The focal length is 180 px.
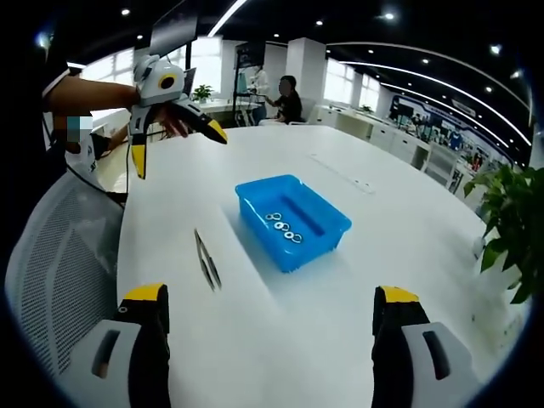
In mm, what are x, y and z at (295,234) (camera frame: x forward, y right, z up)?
(296, 36, -44)

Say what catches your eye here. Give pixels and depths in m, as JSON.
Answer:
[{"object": "container", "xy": [316, 246], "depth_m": 0.225}, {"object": "tweezers", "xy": [206, 259], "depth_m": 0.242}]

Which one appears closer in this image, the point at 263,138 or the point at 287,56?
the point at 263,138

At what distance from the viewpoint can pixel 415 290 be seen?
205 millimetres

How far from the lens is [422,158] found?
175.6cm

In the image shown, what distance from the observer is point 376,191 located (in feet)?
1.494

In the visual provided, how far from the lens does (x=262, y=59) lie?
4.643 ft

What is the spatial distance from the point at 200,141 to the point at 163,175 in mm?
319

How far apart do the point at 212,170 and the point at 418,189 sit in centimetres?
71.4

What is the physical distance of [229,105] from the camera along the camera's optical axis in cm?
204.5

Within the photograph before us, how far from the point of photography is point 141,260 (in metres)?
0.218

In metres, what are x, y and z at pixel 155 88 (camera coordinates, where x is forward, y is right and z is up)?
(0.176, -0.173, 0.174)

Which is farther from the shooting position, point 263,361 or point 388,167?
point 388,167

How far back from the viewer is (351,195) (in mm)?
418

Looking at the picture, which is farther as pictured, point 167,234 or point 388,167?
point 388,167

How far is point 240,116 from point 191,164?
205.7cm

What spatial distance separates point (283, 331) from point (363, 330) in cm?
10.2

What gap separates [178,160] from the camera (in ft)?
1.715
